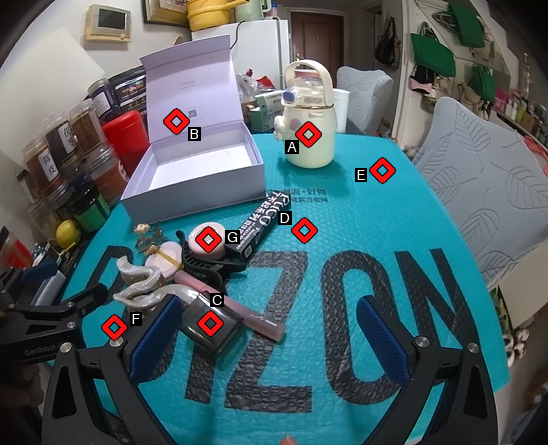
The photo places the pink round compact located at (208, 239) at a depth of twenty-three centimetres.
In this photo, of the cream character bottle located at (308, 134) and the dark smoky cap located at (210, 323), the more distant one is the cream character bottle.
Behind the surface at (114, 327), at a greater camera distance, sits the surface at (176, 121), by twenty-one centimetres.
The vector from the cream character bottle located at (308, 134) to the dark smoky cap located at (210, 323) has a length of thirty centimetres.
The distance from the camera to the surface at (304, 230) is twenty-six centimetres.
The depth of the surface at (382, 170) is thirty-six centimetres.
